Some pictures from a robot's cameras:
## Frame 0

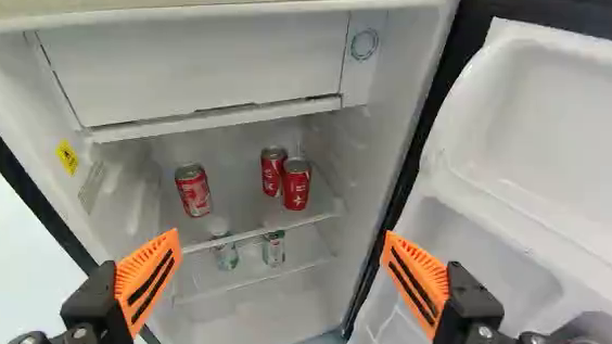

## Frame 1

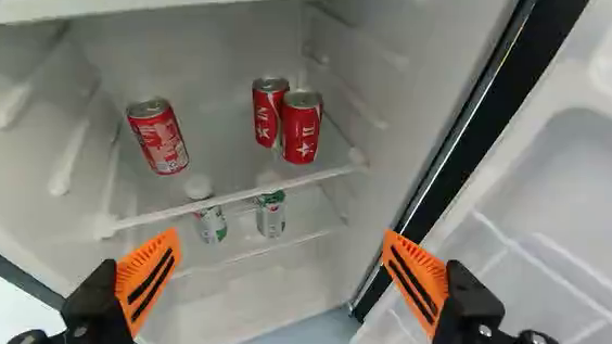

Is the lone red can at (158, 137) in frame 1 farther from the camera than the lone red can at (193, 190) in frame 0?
no
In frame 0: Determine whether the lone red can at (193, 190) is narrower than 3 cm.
no
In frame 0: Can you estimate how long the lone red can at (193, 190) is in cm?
10.9 cm
